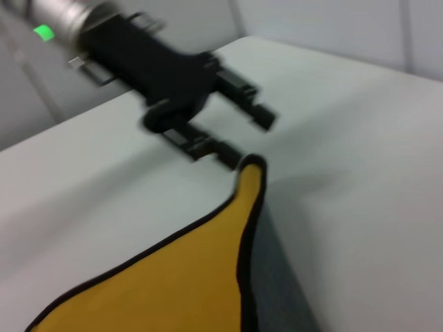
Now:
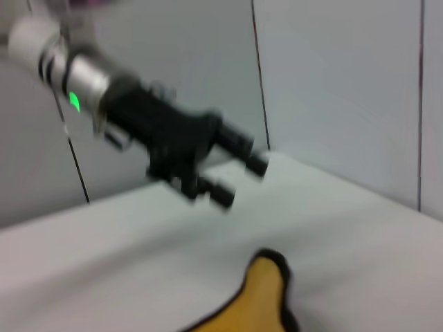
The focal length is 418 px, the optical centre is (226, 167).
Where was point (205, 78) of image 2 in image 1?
out of view
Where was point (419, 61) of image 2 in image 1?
out of view
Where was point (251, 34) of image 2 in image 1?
out of view
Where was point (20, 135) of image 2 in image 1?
out of view
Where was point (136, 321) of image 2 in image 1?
[133, 236]
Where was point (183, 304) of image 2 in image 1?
[179, 213]
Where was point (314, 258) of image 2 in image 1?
[307, 146]
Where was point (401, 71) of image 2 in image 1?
out of view
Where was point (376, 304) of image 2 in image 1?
[375, 181]
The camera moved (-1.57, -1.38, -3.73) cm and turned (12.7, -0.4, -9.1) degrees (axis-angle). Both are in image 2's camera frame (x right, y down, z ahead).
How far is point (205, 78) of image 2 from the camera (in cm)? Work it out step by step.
Same point in image 1: out of view, so can't triangulate
Depth by eye ≈ 82.3 cm
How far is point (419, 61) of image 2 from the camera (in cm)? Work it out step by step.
Same point in image 1: out of view, so can't triangulate
Depth by eye ≈ 53.2 cm
